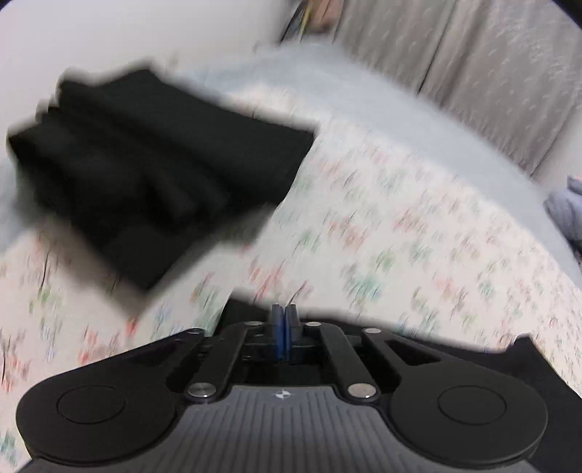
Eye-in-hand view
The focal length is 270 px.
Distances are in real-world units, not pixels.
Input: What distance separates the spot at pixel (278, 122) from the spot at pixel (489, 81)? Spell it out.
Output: two thousand sixty-one millimetres
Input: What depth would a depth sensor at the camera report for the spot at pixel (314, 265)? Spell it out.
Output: two hundred forty-eight millimetres
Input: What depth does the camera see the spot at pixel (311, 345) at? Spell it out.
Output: one hundred millimetres
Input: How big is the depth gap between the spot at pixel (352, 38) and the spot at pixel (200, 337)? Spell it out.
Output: one thousand four hundred seventy-nine millimetres
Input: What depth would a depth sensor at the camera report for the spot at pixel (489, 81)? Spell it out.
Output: one thousand two hundred eighty-five millimetres
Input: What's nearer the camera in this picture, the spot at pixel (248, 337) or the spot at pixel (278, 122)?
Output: the spot at pixel (248, 337)
